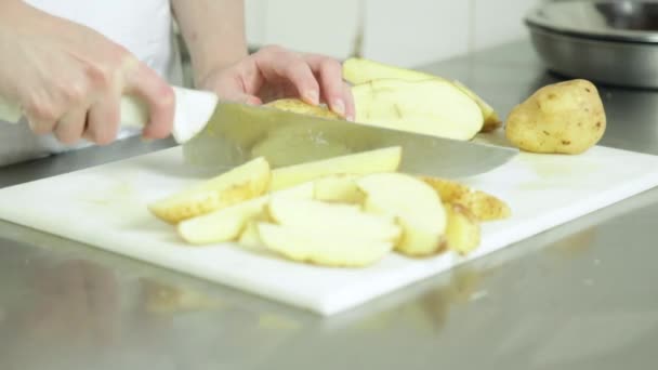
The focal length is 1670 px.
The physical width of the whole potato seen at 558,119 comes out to 0.05 meters.
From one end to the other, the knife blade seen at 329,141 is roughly 0.23 meters.
